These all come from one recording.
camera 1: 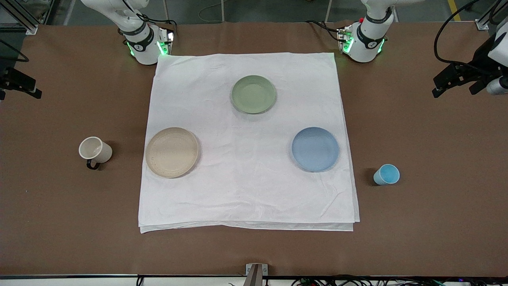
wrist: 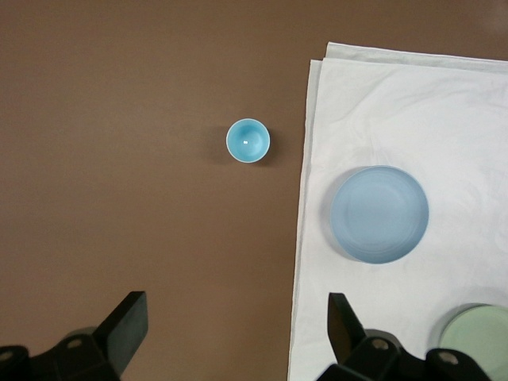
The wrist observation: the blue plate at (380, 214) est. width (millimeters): 199
